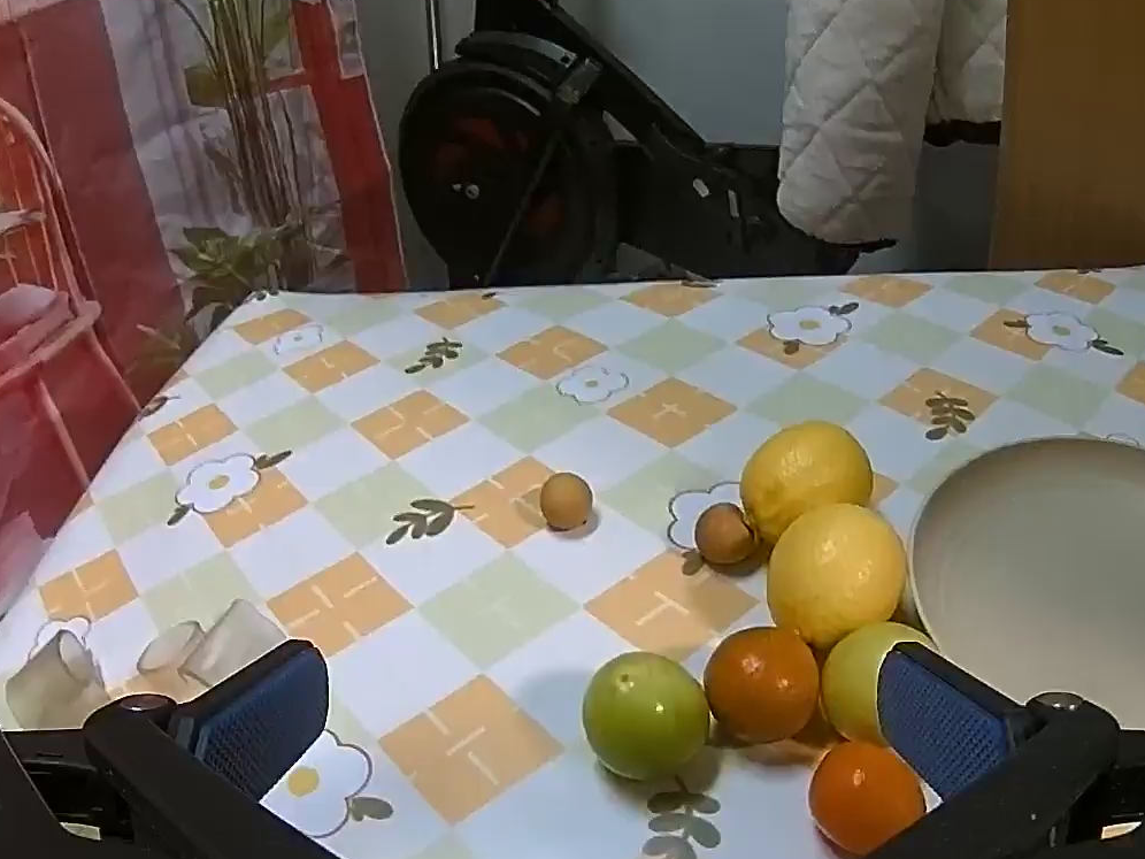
Prompt: Tell me the distance from the viewpoint to the small orange at x=763, y=668.
Response: ~300 millimetres

Prompt: How wide is the small orange at x=763, y=668, for grasping purposes?
Response: ~41 millimetres

Prompt: Tell me: the beige plate or the green fruit at x=642, y=705, which is nearer the camera?
Response: the green fruit

Prompt: camera to the exercise bike distance pls
Response: ~1381 millimetres

